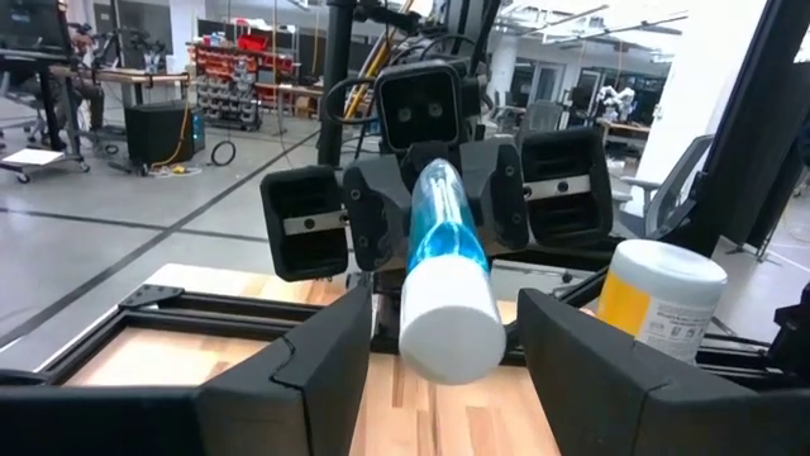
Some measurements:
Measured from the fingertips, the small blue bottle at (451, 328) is 23 mm away.
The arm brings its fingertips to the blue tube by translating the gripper 1 mm to the left, 19 mm up and 11 mm forward.
